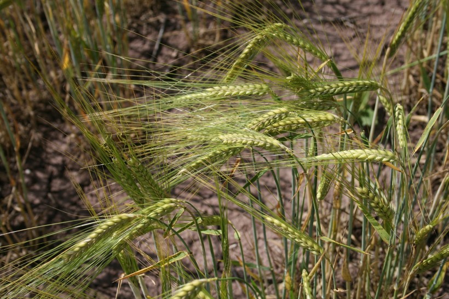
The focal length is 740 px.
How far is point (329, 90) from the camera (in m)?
0.669
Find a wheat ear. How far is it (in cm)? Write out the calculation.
Pixel: (331, 87)
Endpoints: (287, 86), (381, 86)
Size in the image = 381 − 287 = 94 px
Real size ≈ 8.5 cm
Depth = focal length × real size / size in the image = 740 × 8.5 / 94 = 66.9 cm
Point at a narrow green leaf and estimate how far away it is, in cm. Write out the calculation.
Pixel: (343, 245)
Endpoints: (320, 236), (371, 254)
Size in the image = √((371 − 320)² + (254 − 236)²) = 54 px
Real size ≈ 4.7 cm
Depth = focal length × real size / size in the image = 740 × 4.7 / 54 = 64.4 cm
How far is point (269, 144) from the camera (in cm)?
61.9
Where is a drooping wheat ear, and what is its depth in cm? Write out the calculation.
Pixel: (227, 92)
Endpoints: (174, 97), (269, 87)
Size in the image = √((269 − 174)² + (97 − 87)²) = 96 px
Real size ≈ 8.7 cm
Depth = focal length × real size / size in the image = 740 × 8.7 / 96 = 67.1 cm
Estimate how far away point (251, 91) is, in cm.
67.9
